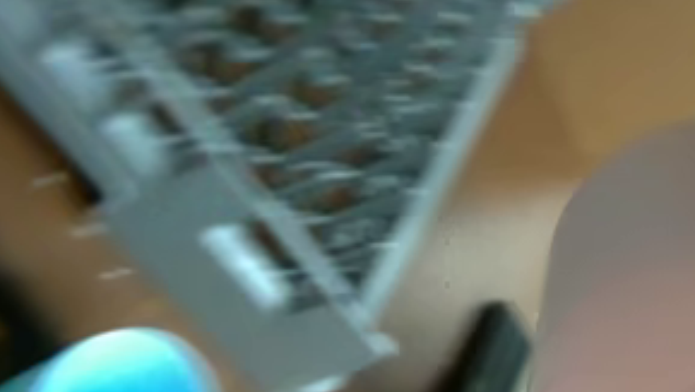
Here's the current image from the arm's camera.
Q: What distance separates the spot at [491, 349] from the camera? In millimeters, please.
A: about 652 millimeters
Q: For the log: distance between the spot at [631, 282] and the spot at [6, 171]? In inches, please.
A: about 15.1 inches
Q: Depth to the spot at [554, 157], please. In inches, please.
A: about 34.7 inches
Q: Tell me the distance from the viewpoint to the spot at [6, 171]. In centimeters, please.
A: about 41.9 centimeters
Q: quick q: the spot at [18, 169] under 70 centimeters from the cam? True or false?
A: true
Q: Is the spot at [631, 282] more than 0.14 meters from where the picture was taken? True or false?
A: false
